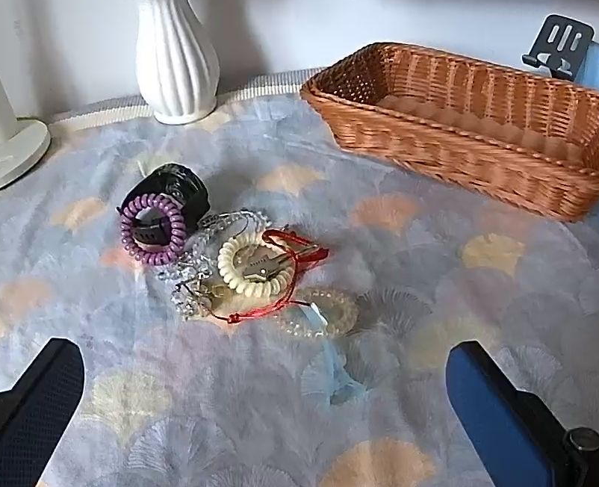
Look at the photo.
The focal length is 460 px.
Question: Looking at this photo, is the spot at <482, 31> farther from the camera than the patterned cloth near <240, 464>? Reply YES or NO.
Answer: YES

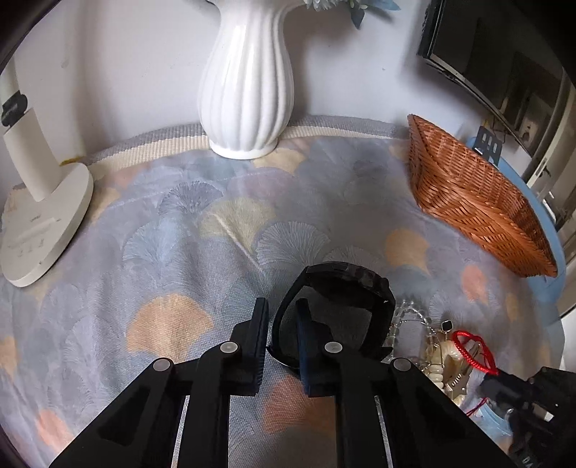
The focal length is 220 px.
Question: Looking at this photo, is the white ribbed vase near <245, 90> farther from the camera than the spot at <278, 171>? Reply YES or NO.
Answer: NO

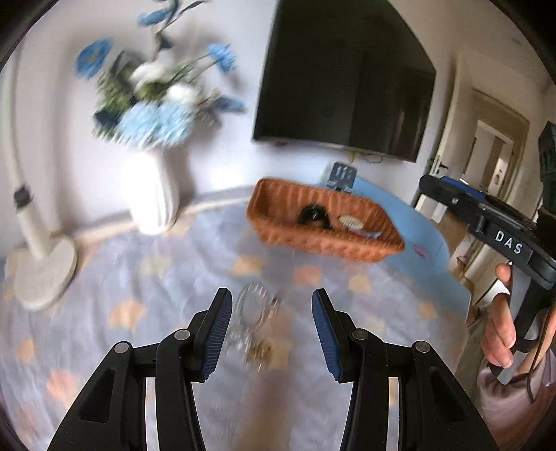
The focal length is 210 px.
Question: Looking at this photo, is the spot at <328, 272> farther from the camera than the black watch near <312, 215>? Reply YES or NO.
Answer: NO

